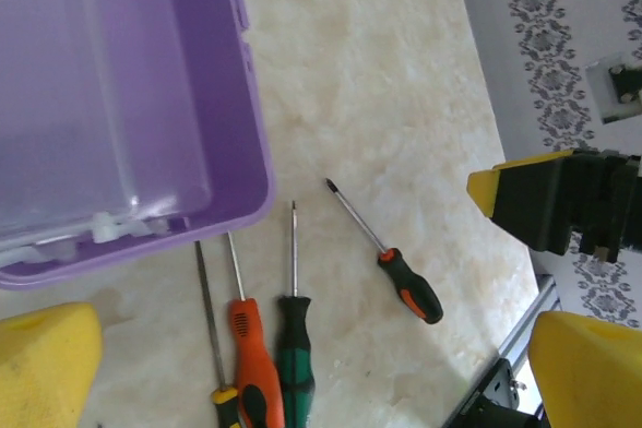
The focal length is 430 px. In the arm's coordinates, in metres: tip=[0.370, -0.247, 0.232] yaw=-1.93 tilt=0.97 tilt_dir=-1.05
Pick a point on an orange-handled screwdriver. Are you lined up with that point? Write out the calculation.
Orange-handled screwdriver: at (258, 377)
Spot straight below the gripper: (66, 292)
Gap right in the image ≈ 0.122 m
Gap up in the image ≈ -0.058 m
Image right, in the arm's axes = (cos(yaw), sin(yaw)) = (cos(-1.93), sin(-1.93)) = (-0.352, -0.936)
Image up, in the arm's axes = (-sin(yaw), cos(yaw)) = (0.936, -0.352)
Move = gap right · image right + gap up · image up = 0.122 · (-0.352, -0.936) + (-0.058) · (0.936, -0.352) = (-0.097, -0.094) m
Goal = tip + move = (0.370, -0.247) + (-0.097, -0.094) = (0.273, -0.341) m
Distance to move = √((-0.097)² + (-0.094)²) = 0.135 m
Lined up (within 0.02 m)? 0.135 ≥ 0.02, so no
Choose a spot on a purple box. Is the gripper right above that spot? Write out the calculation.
Purple box: at (119, 147)
Spot straight below the gripper: (66, 292)
Gap right in the image ≈ 0.019 m
Gap up in the image ≈ 0.091 m
Image right, in the arm's axes = (cos(yaw), sin(yaw)) = (cos(-1.93), sin(-1.93)) = (-0.352, -0.936)
Image up, in the arm's axes = (-sin(yaw), cos(yaw)) = (0.936, -0.352)
Move = gap right · image right + gap up · image up = 0.019 · (-0.352, -0.936) + 0.091 · (0.936, -0.352) = (0.078, -0.050) m
Goal = tip + move = (0.370, -0.247) + (0.078, -0.050) = (0.448, -0.297) m
Distance to move = √(0.078² + (-0.050)²) = 0.093 m
Lined up (within 0.02 m)? 0.093 ≥ 0.02, so no
